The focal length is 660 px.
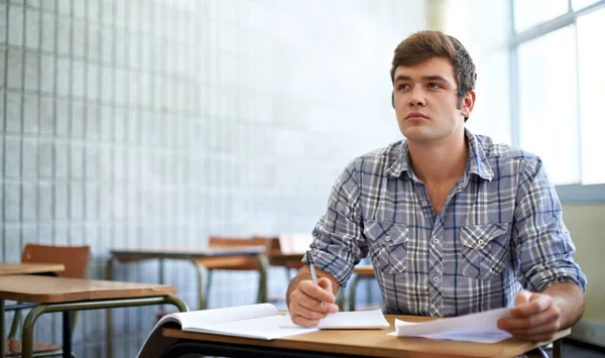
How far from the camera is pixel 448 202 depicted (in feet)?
4.91

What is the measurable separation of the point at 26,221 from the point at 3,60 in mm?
911

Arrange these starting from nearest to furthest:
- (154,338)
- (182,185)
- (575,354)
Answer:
(154,338) < (575,354) < (182,185)

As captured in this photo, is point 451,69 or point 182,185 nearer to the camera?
point 451,69

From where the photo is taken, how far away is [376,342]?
0.99 metres

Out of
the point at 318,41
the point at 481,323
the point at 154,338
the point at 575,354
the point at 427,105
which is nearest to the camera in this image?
the point at 481,323

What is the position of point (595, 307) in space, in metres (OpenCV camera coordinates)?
(1.61, 0.71, 3.66)

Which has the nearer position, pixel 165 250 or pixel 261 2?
pixel 165 250

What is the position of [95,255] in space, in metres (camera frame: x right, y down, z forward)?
(-1.27, 0.47, 4.08)

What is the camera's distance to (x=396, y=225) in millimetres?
1543

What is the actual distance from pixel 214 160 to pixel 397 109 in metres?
3.41

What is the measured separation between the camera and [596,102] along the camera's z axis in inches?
159

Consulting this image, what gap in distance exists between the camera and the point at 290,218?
5.39 m

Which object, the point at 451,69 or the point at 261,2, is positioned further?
the point at 261,2

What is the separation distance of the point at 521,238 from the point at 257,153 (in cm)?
380

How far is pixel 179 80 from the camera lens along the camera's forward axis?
4.63m

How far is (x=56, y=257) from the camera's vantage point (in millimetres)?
2869

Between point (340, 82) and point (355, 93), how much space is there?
22 cm

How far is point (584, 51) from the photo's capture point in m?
4.14

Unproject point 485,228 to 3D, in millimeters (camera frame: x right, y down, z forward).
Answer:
(406, 110, 1473)

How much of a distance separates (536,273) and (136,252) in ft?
9.62

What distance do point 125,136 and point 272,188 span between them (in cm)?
136

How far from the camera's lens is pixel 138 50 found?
4.39 metres
